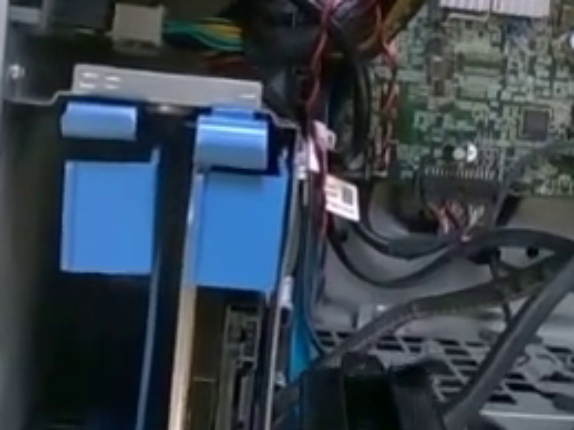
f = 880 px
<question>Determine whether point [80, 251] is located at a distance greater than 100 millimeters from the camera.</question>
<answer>Yes</answer>
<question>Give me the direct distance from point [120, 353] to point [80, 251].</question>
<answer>143 millimeters</answer>
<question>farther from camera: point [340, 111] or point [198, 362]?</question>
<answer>Point [340, 111]</answer>
